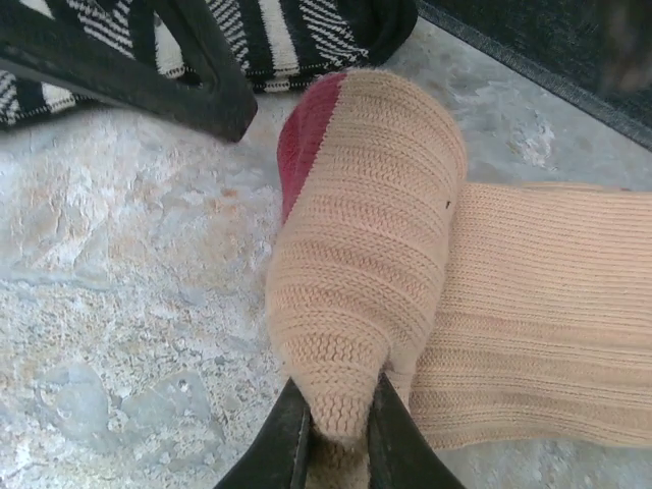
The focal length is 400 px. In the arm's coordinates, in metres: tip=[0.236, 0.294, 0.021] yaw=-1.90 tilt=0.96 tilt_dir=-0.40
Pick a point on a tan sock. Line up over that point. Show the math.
Tan sock: pixel (367, 256)
Where the gripper would land: (338, 390)
Gap right in the image ≈ 0.004 m
Gap up in the image ≈ 0.023 m
Image right, in the arm's axes = (cos(yaw), sin(yaw)) = (cos(-1.90), sin(-1.90)) = (-0.323, -0.946)
Image up, in the arm's axes = (-sin(yaw), cos(yaw)) = (0.946, -0.323)
Move = gap right · image right + gap up · image up = 0.004 · (-0.323, -0.946) + 0.023 · (0.946, -0.323) = (0.020, -0.011) m
New position = tip + move = (0.236, 0.294) + (0.020, -0.011) = (0.256, 0.283) m
Length of the move = √(0.020² + (-0.011)²) = 0.023 m
Lined up already (within 0.02 m)? 0.023 ≥ 0.02, so no
